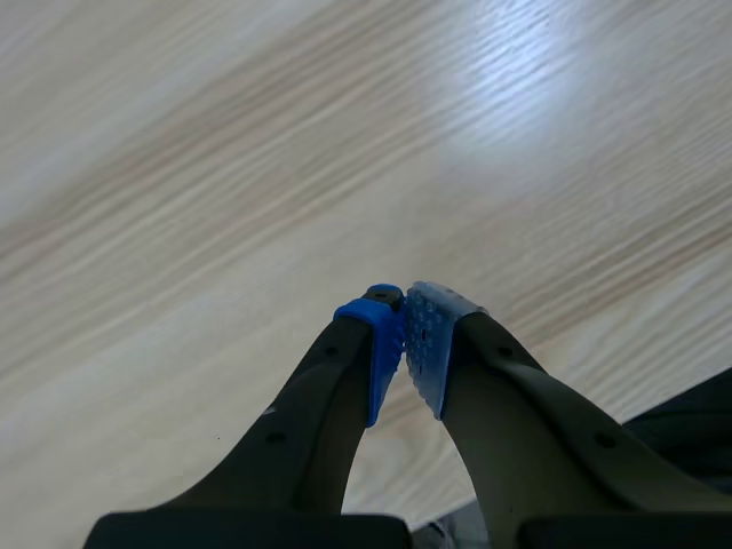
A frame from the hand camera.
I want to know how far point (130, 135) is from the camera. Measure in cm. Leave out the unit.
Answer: 20.2
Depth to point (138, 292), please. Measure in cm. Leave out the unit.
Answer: 19.4
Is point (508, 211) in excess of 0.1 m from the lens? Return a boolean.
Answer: True
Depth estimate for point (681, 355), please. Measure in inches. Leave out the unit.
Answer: 6.0
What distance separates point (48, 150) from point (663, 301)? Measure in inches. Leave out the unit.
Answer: 10.6
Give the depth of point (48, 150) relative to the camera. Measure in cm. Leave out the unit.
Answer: 20.9
